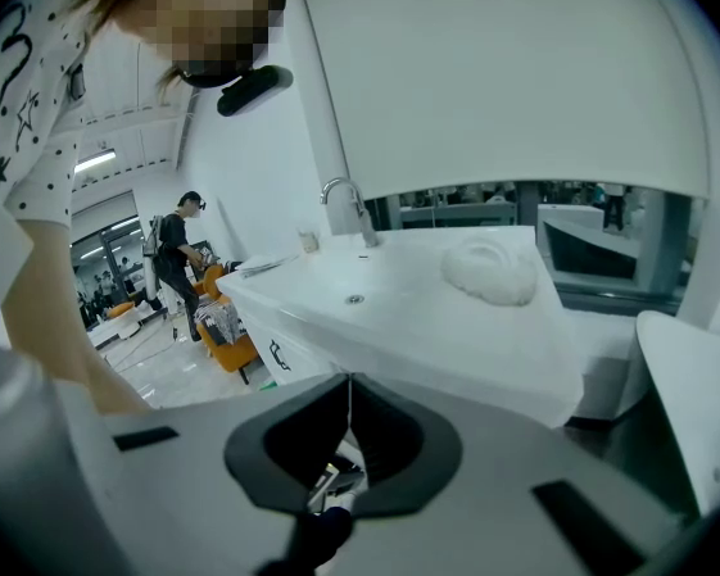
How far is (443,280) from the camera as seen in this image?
0.38m

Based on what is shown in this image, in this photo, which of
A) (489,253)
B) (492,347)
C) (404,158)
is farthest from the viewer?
(404,158)

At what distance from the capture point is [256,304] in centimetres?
42.1

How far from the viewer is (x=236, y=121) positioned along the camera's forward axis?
0.92m

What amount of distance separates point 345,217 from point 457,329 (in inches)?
32.59

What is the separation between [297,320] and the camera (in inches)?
12.46

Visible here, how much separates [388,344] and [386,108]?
0.89 metres

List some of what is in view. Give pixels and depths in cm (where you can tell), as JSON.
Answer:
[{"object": "white counter", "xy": [426, 317], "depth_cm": 30.2}, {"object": "tap", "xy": [367, 230], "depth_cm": 61.5}, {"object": "bystander", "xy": [179, 254]}]

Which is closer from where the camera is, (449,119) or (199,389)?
(449,119)

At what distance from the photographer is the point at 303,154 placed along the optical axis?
0.76 metres

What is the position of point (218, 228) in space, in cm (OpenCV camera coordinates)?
(-169.9, -69.6, 194.8)

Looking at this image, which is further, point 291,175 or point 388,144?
point 291,175

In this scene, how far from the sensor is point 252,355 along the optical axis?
1.09m

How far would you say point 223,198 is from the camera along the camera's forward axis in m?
1.51

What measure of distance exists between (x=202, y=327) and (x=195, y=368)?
774 millimetres

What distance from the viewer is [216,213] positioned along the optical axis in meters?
1.81

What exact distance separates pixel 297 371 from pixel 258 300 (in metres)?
0.31

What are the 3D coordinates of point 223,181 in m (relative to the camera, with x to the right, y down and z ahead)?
(-1.225, -0.950, 1.374)
